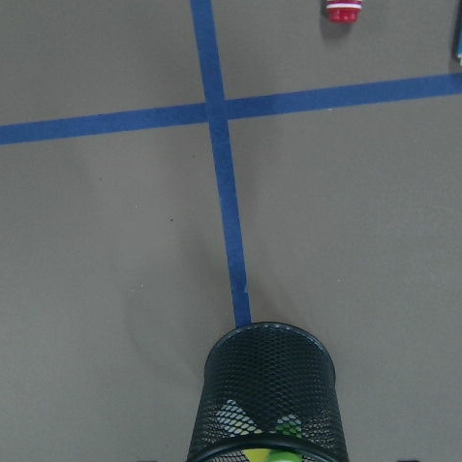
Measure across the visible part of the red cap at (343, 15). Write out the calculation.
Real size ≈ 1.3 cm
Edge pixels: (328, 15), (357, 15)
Size in pixels = 357 - 328 = 29 px
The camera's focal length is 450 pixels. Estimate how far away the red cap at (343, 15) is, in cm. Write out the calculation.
Distance = focal length * real size / size in pixels = 450 * 1.3 / 29 = 20.2 cm
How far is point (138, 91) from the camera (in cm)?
23.1
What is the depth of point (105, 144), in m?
0.242
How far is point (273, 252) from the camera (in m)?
0.257
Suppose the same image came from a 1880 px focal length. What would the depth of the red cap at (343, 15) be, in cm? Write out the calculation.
Distance = focal length * real size / size in pixels = 1880 * 1.3 / 29 = 84.3 cm
